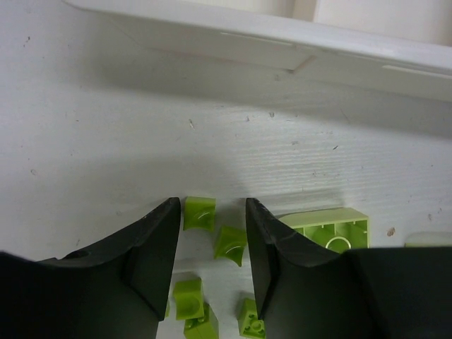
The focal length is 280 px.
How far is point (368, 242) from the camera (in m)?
0.136
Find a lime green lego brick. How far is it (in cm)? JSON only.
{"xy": [231, 241], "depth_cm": 14.8}
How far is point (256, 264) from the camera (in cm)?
10.1
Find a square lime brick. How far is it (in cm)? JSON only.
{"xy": [203, 328], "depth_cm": 14.9}
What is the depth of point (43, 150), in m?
0.147
